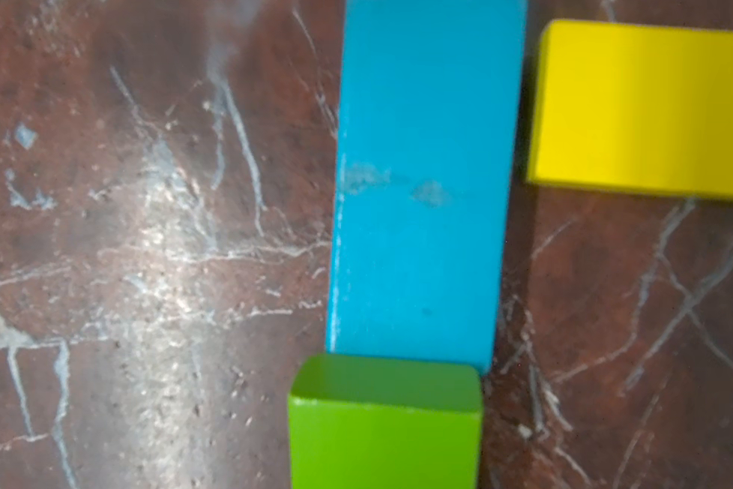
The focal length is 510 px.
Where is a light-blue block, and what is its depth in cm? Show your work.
Pixel: (432, 66)
Endpoints: (337, 169), (508, 182)
Size in the image = √((508 - 337)² + (182 - 169)²) = 171 px
True size ≈ 2.9 cm
Depth = focal length · true size / size in the image = 510 · 2.9 / 171 = 8.6 cm
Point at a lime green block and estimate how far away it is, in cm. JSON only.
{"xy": [382, 415], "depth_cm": 7.6}
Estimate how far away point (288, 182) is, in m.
0.10
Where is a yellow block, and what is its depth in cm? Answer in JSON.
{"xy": [667, 109], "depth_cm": 8.3}
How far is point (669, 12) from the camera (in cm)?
9.4
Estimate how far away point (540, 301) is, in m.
0.10
